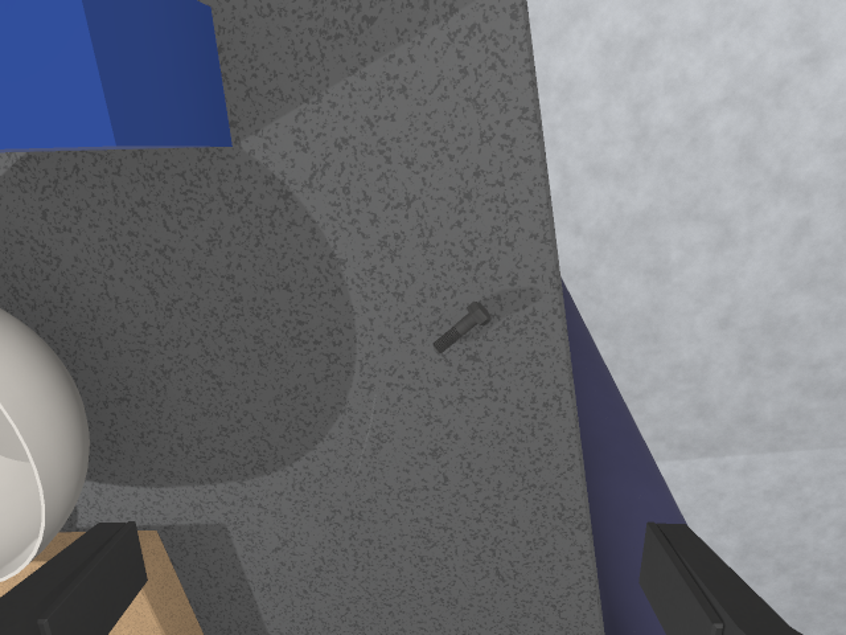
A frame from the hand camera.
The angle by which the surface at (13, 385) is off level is 84°.
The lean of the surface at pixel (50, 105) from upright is 90°.
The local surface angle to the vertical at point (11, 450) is 90°.
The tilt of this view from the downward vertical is 22°.
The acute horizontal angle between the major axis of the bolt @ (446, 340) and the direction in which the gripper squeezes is 43°.
